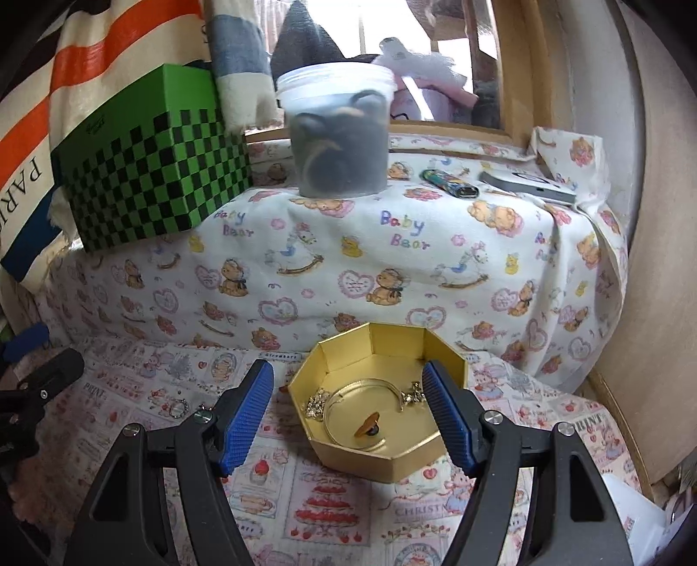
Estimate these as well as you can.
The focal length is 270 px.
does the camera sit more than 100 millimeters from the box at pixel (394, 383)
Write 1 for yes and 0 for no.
1
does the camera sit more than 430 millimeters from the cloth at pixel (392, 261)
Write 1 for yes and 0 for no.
0
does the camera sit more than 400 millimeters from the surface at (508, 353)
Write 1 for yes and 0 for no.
0
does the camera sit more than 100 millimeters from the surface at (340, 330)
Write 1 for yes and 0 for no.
1
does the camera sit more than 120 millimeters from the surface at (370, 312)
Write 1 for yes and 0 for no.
1
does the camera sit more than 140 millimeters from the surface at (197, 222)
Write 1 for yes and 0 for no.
1
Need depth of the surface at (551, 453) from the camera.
About 52 millimeters
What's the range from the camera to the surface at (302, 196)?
About 206 millimeters
